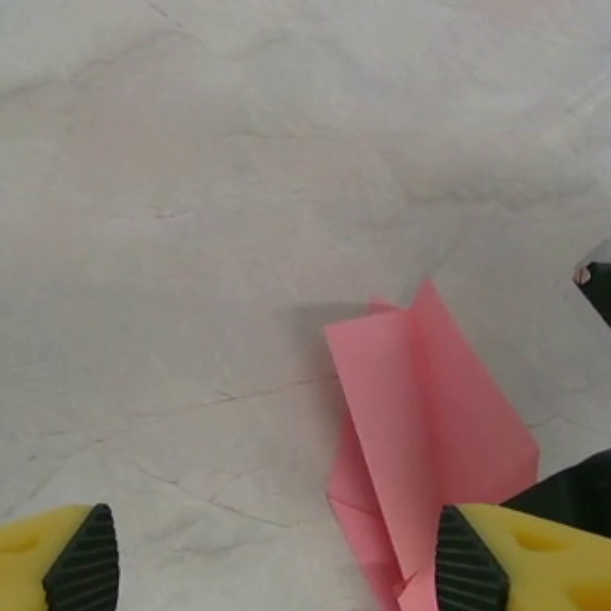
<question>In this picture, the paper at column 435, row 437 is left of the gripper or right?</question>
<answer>Right.</answer>
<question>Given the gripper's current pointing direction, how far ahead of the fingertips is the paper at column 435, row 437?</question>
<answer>6.9 inches.</answer>
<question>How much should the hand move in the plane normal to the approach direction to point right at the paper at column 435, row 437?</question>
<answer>Right: 2.7 inches, then down: 4.9 inches.</answer>
